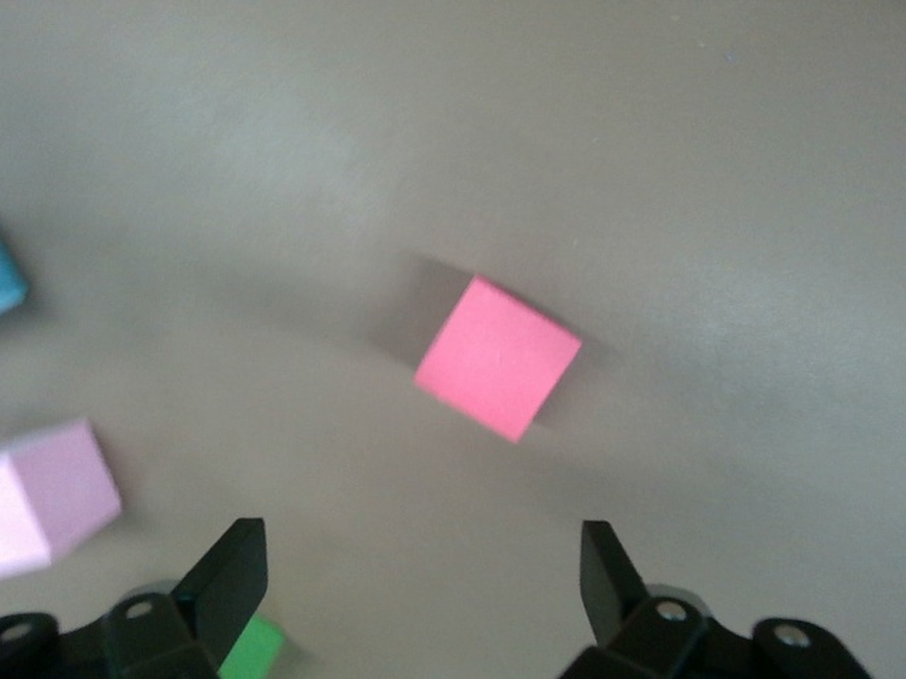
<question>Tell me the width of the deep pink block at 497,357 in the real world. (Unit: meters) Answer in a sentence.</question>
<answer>The real width of the deep pink block at 497,357 is roughly 0.06 m.</answer>
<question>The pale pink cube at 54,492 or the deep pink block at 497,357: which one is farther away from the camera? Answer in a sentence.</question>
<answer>Of the pale pink cube at 54,492 and the deep pink block at 497,357, the more distant from the viewpoint is the pale pink cube.</answer>
